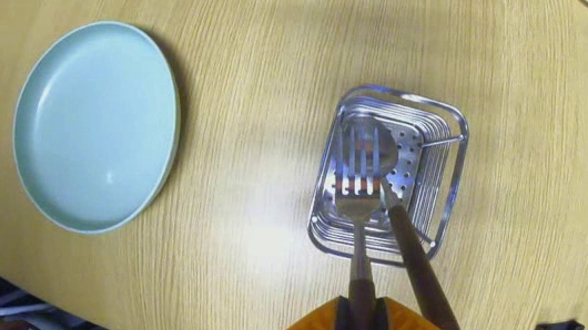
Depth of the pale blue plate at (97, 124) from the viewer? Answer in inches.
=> Looks like 11.9 in.
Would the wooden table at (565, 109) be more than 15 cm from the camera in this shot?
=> Yes.
